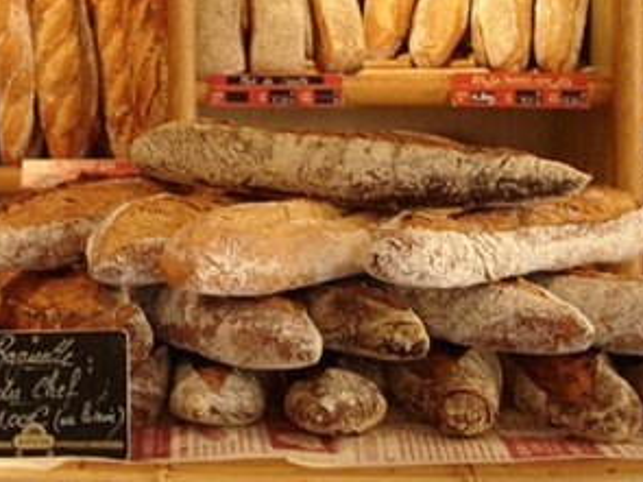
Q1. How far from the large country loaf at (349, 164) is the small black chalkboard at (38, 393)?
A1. 0.40 metres or so.

